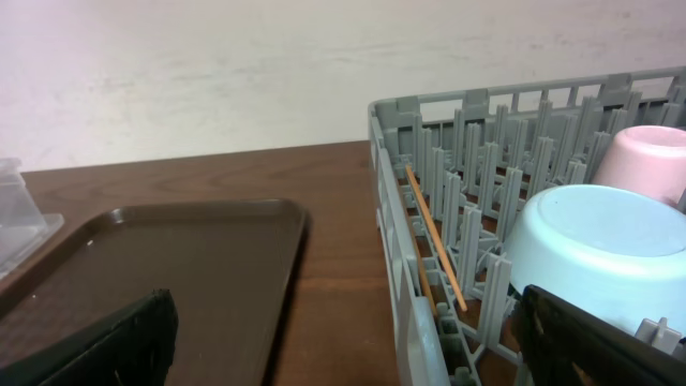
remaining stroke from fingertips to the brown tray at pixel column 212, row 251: 25.8 cm.
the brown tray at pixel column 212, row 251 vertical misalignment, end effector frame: Down 15.5 cm.
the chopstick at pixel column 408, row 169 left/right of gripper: Right.
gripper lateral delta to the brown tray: Left 14.6 cm.
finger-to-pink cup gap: 30.2 cm.
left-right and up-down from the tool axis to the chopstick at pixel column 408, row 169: Right 9.1 cm; down 9.8 cm.
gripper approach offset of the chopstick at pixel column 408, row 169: 37.0 cm.
